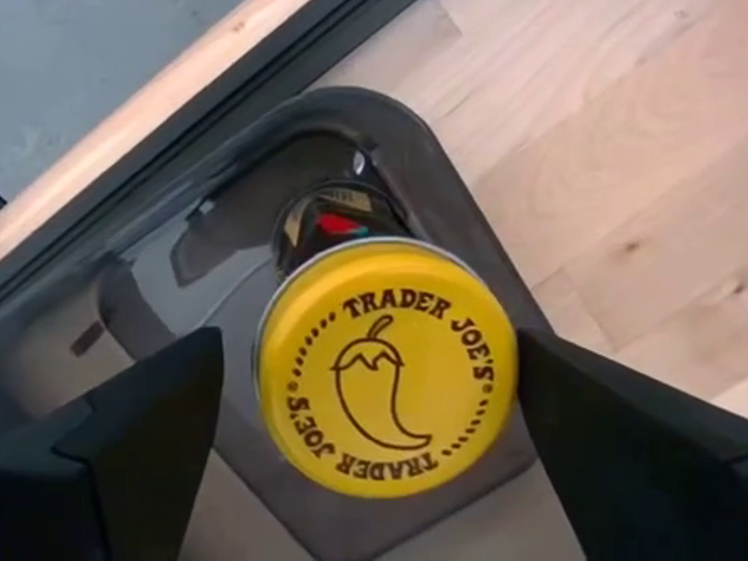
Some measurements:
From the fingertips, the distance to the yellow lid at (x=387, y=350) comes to 0.02 metres.
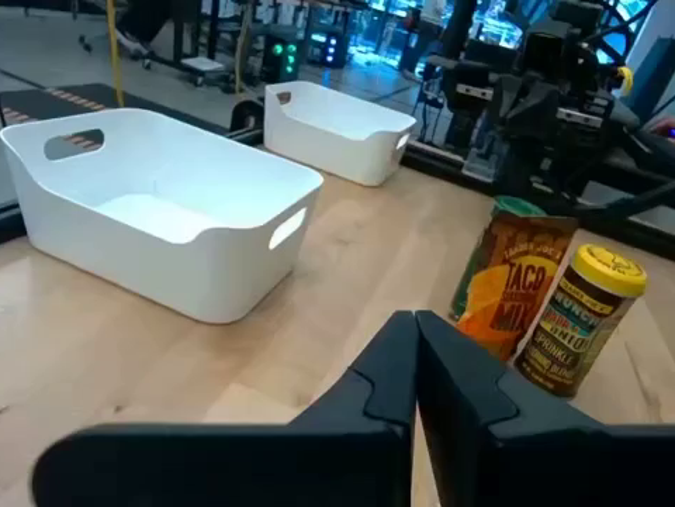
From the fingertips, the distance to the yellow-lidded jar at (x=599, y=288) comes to 0.23 metres.
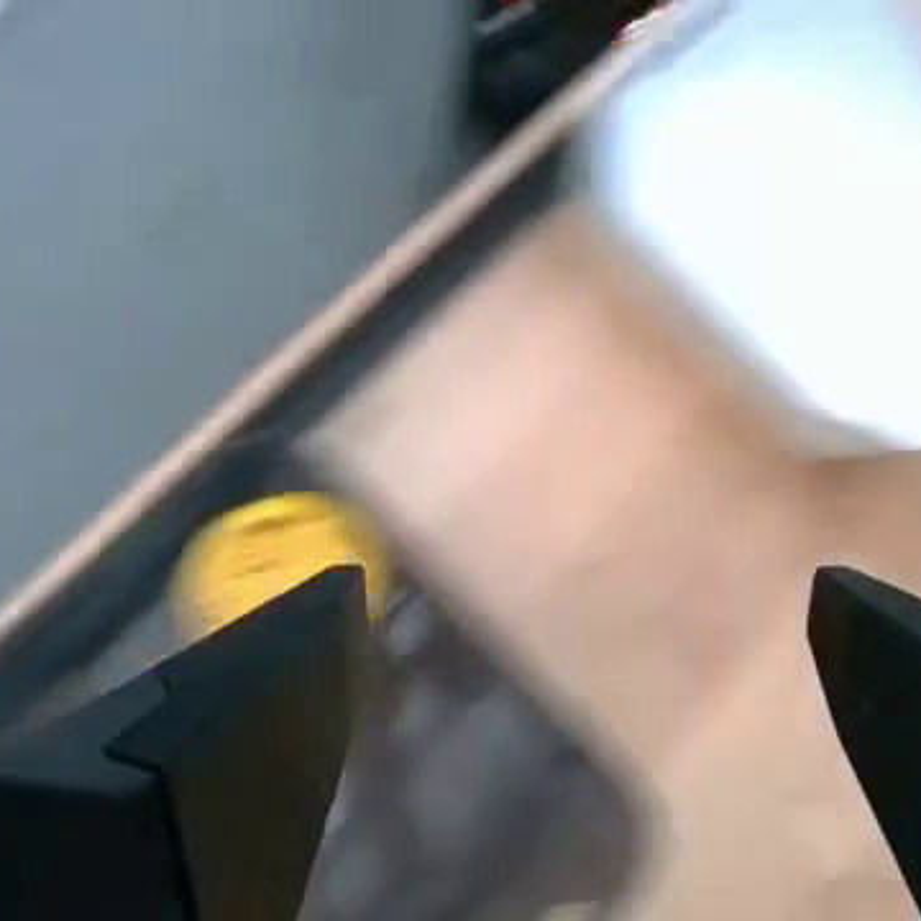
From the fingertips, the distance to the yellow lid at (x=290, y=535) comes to 0.14 metres.
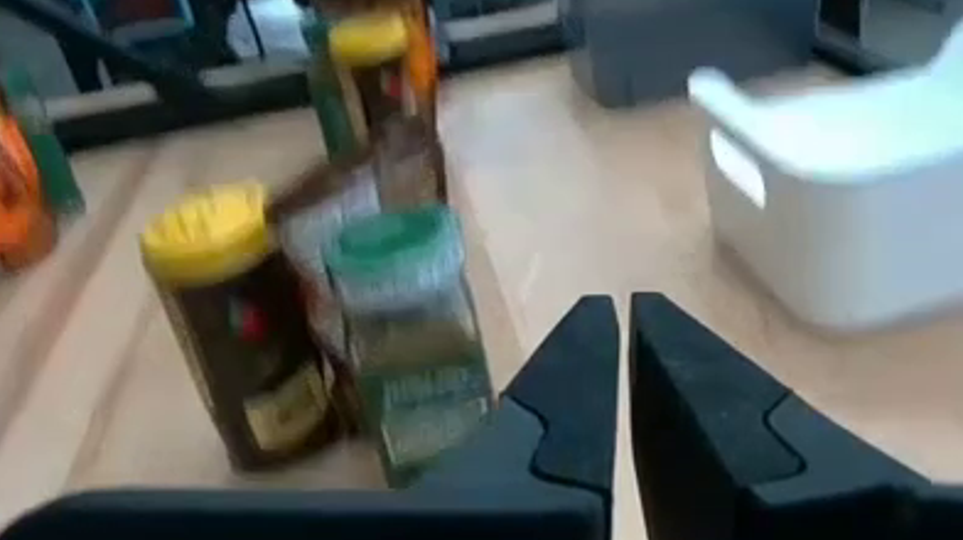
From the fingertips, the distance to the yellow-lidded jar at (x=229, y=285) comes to 0.20 metres.
